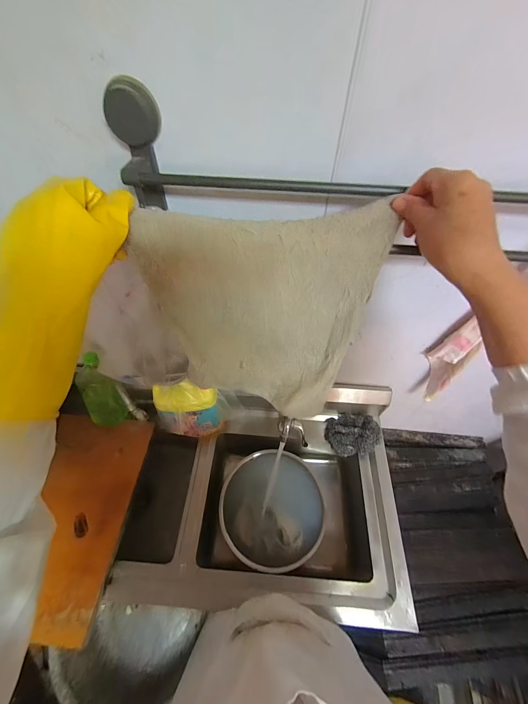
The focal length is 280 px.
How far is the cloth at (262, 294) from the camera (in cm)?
42.7
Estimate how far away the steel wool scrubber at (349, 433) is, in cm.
77.8
